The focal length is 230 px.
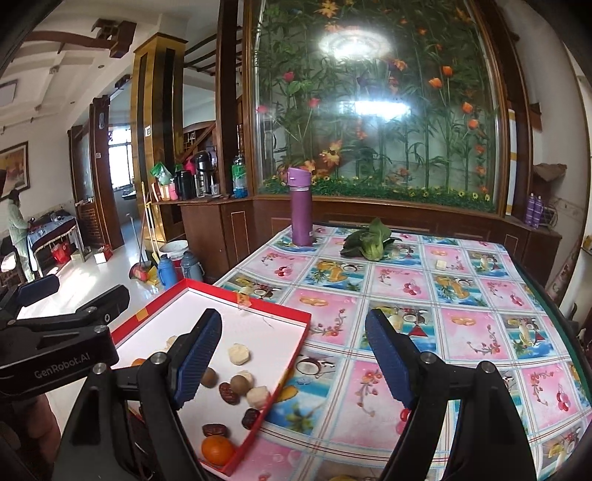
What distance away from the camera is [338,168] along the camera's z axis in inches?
55.57

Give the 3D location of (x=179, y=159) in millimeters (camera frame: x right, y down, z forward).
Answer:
(-1132, -902, 1929)

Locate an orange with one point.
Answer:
(217, 450)

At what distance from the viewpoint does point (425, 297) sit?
391 mm

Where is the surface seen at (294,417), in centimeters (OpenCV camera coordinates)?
(0.1, 18.6, 20.4)

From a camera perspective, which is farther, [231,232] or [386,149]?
[231,232]

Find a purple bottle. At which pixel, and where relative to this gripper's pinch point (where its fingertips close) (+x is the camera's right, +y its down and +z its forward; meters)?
(300, 207), offset (0.020, -0.154, 0.495)

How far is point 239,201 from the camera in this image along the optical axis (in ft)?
5.096

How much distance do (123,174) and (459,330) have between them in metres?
5.556

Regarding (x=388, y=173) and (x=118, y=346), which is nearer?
(x=118, y=346)

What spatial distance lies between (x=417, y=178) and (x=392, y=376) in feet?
4.894

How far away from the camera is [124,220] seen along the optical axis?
11.410 ft

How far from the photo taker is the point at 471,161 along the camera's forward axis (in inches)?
42.37

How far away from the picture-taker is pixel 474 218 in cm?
109.9

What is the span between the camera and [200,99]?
3916mm

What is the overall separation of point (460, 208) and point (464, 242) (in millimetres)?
820

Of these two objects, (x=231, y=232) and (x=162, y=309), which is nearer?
(x=162, y=309)

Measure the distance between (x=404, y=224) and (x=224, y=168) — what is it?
1.319 meters

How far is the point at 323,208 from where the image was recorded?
4.693 feet
